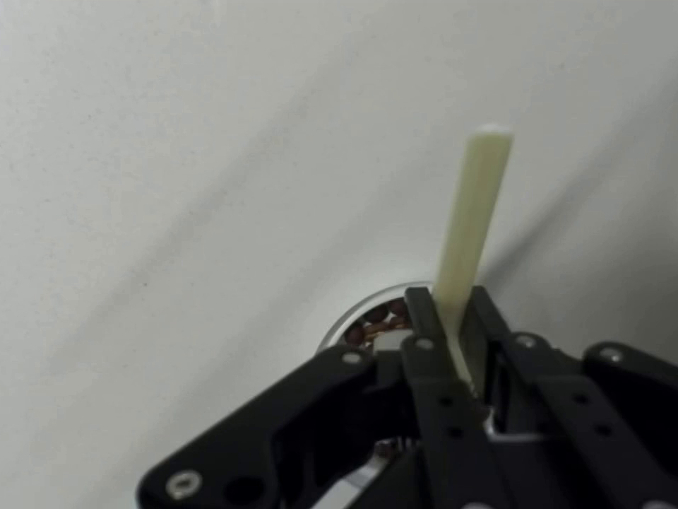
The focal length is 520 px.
> Between the surface at [26, 95] and the surface at [226, 472], which is at greater depth?
the surface at [26, 95]
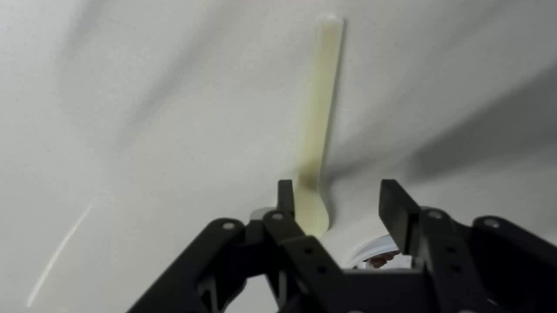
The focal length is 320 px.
> Between the surface at [537, 43] and the surface at [380, 298], which is at greater depth?
the surface at [537, 43]
